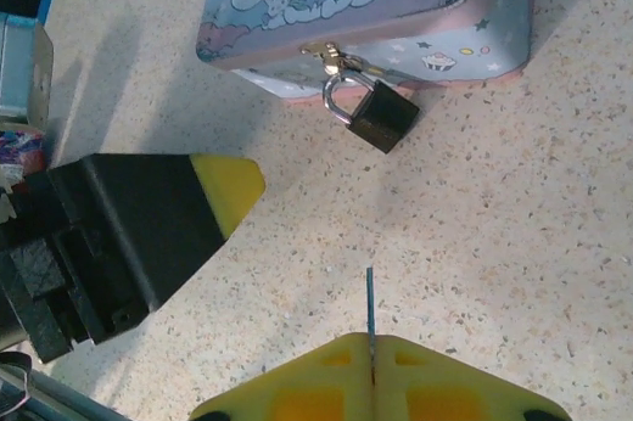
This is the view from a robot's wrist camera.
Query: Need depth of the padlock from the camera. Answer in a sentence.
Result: I'd say 25.4 cm.
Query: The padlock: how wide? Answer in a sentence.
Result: That'd be about 3.0 cm.
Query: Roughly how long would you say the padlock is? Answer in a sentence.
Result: That's around 5.2 cm.
